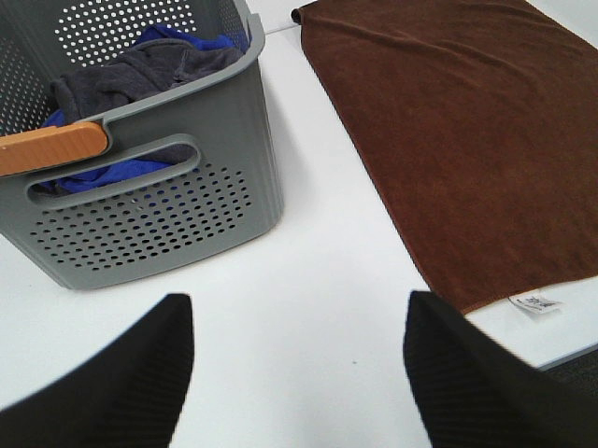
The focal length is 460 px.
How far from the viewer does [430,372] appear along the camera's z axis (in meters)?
0.102

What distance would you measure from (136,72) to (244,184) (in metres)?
0.236

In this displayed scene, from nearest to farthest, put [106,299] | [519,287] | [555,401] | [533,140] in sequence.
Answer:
[555,401]
[519,287]
[106,299]
[533,140]

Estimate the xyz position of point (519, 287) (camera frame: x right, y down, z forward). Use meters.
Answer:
(0.185, 0.071, 0.389)

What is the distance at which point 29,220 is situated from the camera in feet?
1.138

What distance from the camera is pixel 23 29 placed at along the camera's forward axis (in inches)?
21.63

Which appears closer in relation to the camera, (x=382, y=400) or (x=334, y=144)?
(x=382, y=400)

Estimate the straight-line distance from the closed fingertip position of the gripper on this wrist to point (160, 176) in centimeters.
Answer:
24.9

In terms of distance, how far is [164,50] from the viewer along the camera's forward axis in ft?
1.851

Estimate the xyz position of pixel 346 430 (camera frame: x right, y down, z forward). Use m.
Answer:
(0.035, 0.164, 0.336)

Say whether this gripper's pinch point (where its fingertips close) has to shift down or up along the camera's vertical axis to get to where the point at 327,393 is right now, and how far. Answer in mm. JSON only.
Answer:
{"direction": "down", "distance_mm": 114}

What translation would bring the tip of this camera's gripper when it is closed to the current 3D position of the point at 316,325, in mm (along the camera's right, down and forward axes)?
(16, 72, 271)

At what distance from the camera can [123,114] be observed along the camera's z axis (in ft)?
0.949

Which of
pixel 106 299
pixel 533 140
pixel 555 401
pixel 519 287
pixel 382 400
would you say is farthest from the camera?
pixel 533 140

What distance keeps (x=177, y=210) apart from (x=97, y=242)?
2.81 inches

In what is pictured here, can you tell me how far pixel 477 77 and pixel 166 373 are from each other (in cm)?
57.4

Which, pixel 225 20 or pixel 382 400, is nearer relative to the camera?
pixel 382 400

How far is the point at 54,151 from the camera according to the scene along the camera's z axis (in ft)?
0.962

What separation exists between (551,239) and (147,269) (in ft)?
1.203

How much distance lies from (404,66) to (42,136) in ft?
1.515

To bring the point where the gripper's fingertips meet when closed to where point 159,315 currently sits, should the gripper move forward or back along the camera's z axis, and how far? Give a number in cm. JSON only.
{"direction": "back", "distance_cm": 1.9}

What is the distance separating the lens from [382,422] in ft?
1.105

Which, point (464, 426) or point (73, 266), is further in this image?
point (73, 266)

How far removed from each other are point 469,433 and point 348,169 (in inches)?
16.86

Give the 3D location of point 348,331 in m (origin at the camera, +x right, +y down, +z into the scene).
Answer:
(0.042, 0.107, 0.384)

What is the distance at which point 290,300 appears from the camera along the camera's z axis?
41.0 centimetres

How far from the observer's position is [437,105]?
1.813 ft
